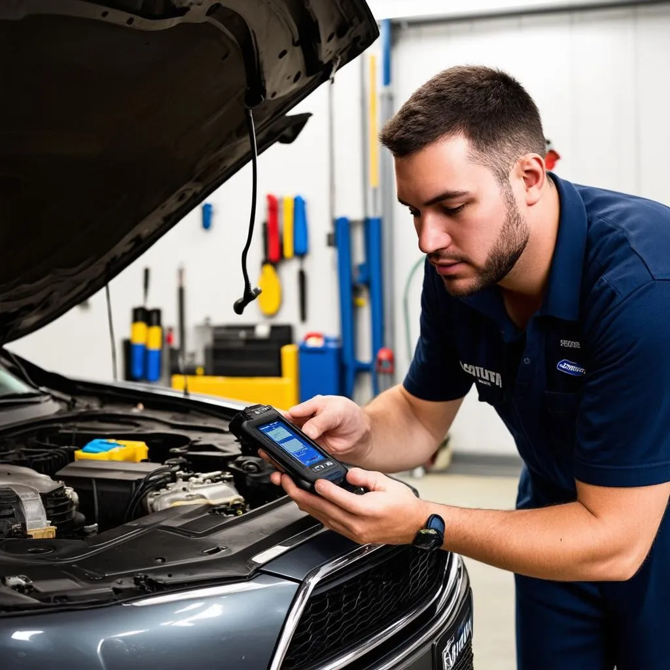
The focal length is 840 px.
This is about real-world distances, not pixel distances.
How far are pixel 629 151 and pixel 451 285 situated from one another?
342 centimetres

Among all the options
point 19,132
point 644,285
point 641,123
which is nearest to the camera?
point 644,285

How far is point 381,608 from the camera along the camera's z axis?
4.71 ft

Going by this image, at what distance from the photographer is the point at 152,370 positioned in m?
4.95

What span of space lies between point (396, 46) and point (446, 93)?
139 inches

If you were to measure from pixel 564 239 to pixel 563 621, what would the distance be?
789mm

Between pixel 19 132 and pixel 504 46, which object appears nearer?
pixel 19 132

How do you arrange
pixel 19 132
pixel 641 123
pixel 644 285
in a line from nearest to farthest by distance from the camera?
pixel 644 285
pixel 19 132
pixel 641 123

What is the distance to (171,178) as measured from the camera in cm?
190

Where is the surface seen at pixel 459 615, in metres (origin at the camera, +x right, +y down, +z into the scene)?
(0.24, 0.53, 1.58)

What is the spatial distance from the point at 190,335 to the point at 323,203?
1.13 metres

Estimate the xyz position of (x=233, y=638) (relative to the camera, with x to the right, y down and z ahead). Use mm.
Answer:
(-140, 420, 1160)

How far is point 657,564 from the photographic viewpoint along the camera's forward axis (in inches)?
61.4

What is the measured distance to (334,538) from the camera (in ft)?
4.65

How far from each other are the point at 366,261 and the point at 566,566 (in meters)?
3.46

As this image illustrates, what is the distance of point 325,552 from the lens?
4.45 feet

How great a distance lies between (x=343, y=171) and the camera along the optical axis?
4.75 meters

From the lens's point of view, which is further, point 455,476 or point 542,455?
point 455,476

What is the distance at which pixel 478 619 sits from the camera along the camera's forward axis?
293 centimetres

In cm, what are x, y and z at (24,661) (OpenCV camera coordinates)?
(-39, 42, 107)

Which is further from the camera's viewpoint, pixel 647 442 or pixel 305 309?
pixel 305 309

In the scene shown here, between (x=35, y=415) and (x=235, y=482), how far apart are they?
2.11ft

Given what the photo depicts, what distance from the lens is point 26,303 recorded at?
6.88ft
